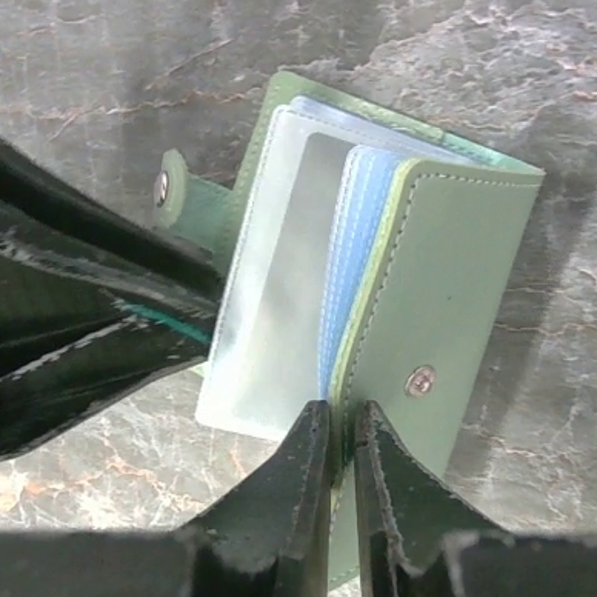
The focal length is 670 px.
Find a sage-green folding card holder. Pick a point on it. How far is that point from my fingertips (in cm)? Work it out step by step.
Where the fingertips would meet: at (343, 414), depth ≈ 15.0 cm
Sage-green folding card holder: at (396, 351), depth ≈ 14.6 cm
Ahead = object depth − fingertip depth = 14.6 − 15.0 = -0.4 cm
Right of the fingertips ≈ 1.2 cm
Down from the fingertips ≈ -1.4 cm
Total distance = √(ahead² + right² + down²) = √((-0.4)² + 1.2² + (-1.4)²) = 1.9 cm
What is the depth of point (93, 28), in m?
0.232
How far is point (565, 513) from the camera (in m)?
0.195
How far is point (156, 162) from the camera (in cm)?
23.0
